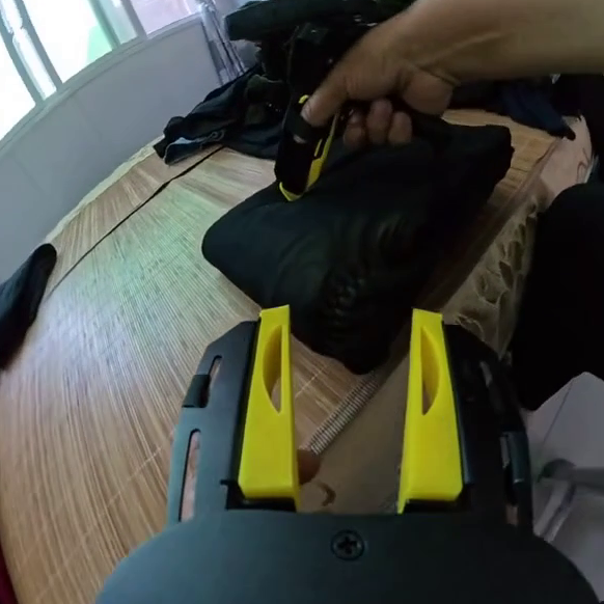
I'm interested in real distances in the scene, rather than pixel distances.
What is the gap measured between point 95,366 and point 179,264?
366 mm

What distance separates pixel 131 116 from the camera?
3.282 metres

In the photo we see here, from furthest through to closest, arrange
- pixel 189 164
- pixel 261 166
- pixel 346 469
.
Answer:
pixel 189 164 > pixel 261 166 > pixel 346 469

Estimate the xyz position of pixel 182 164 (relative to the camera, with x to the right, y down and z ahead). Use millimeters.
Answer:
(-664, -734, 1432)

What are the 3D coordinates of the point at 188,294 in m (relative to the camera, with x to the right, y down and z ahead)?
(-0.277, -0.021, 0.688)

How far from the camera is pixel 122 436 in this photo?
509mm

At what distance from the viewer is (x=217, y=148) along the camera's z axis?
4.485 feet

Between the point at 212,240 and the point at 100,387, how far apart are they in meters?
0.463

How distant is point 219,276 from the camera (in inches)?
26.71

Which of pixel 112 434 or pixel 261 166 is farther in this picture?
pixel 261 166

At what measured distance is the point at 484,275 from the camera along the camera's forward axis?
0.470 metres

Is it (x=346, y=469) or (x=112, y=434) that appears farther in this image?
(x=112, y=434)

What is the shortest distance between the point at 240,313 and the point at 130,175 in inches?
78.70

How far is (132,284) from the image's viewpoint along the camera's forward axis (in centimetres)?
84.4

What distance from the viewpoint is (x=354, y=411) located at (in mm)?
377

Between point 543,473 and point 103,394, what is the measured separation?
1.627 meters

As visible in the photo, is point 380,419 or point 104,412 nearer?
point 380,419

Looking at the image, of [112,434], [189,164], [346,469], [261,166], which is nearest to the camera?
[346,469]

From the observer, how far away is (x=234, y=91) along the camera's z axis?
1.293 m

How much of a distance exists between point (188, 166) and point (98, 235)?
1.937 feet

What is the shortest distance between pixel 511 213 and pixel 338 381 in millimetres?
496

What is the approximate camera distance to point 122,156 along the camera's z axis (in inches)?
136.10

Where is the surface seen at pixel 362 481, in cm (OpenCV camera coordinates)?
(8.8, 28.5, 40.3)
